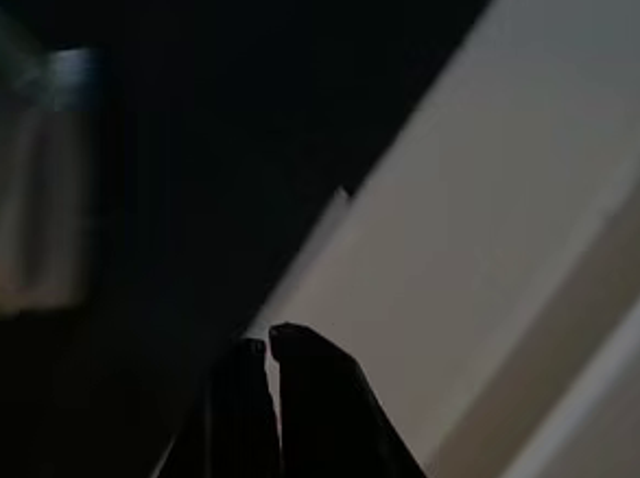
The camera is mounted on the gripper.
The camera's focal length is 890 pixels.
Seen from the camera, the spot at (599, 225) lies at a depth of 63.6cm.
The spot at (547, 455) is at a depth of 62.0cm.
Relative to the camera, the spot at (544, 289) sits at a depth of 64.0cm.
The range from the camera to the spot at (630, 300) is 62.4cm.
